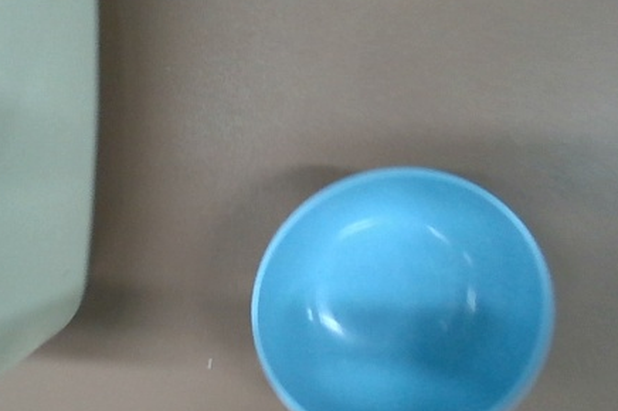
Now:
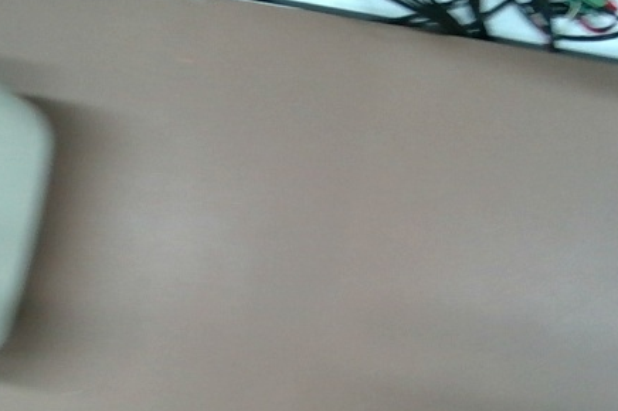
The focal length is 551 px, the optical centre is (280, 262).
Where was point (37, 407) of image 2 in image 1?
[159, 390]
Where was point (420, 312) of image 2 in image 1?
out of view
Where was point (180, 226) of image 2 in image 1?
[361, 56]
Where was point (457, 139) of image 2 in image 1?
out of view
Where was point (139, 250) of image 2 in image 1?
[290, 111]
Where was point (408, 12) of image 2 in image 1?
out of view
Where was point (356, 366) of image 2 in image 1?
out of view
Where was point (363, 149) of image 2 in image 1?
out of view
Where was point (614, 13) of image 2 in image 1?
out of view
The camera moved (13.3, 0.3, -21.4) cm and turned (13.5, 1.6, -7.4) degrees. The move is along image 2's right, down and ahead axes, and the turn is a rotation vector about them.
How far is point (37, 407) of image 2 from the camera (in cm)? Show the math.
Match in image 1: (159, 390)
Lens distortion: small
Corrected for the turn = (159, 390) rotated by (-13.5, -1.6, 7.4) degrees = (106, 519)
Parallax in y = 519 − 407 = 112 px
Pixels from centre = 519 − 262 = 257 px
Depth = (focal length × move down − pixels from centre × move ahead) ÷ parallax = (551 × 0.3 − 257 × (-21.4)) ÷ 112 = (165.3 − (-5499.8)) ÷ 112 = 5665.1 ÷ 112 = 50.6 cm
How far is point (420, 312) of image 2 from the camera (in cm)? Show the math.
Match in image 1: out of view, so can't triangulate
Estimated depth ≈ 49.0 cm
